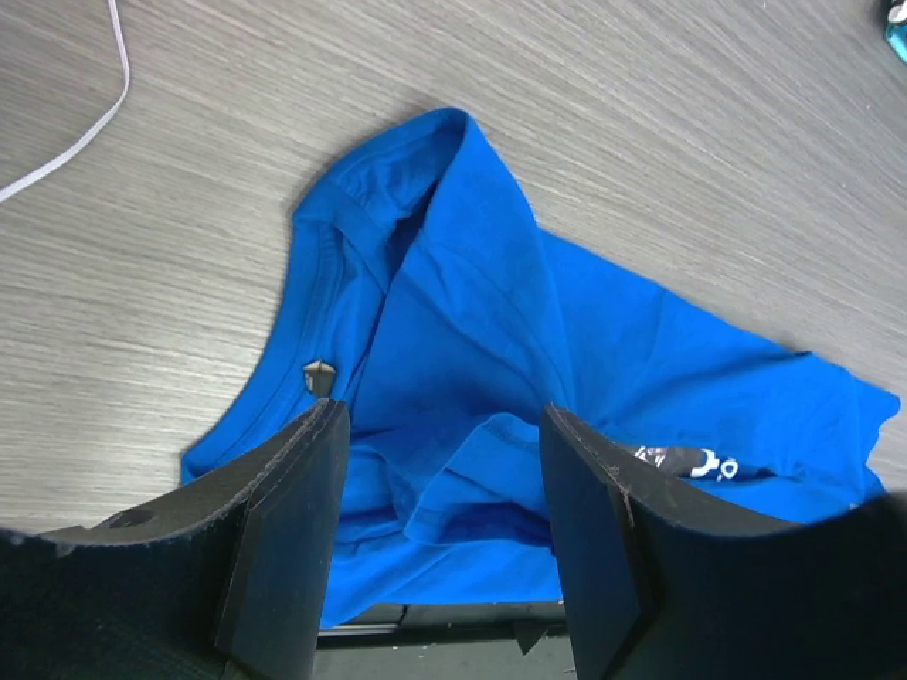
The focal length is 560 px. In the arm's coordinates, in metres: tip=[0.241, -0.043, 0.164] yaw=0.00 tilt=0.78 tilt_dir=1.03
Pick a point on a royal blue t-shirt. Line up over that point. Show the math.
Royal blue t-shirt: pixel (458, 319)
Going straight down, the gripper lands at: (312, 321)
Error right in the picture ≈ 0.077 m
Error up in the picture ≈ -0.005 m
Picture right, in the arm's axes = (cos(yaw), sin(yaw)) = (cos(0.00), sin(0.00)) = (1.000, 0.000)
Picture up, in the arm's axes = (-sin(yaw), cos(yaw)) = (0.000, 1.000)
Move = error right × picture right + error up × picture up = 0.077 × (1.000, 0.000) + (-0.005) × (0.000, 1.000) = (0.077, -0.005) m
Target = tip + move = (0.241, -0.043) + (0.077, -0.005) = (0.318, -0.048) m
Length of the move = √(0.077² + (-0.005)²) = 0.077 m
Lined up to begin with (within 0.02 m)? 0.077 ≥ 0.02, so no
